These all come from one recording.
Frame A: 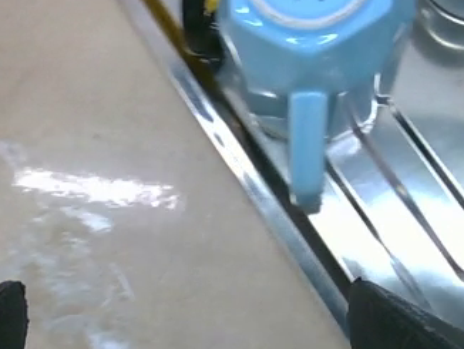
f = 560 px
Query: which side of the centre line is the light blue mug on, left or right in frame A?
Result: right
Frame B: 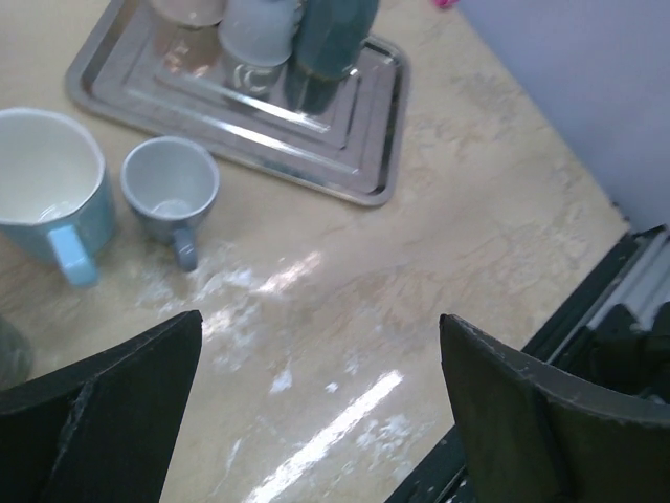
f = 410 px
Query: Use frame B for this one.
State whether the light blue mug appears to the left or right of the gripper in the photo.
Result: left
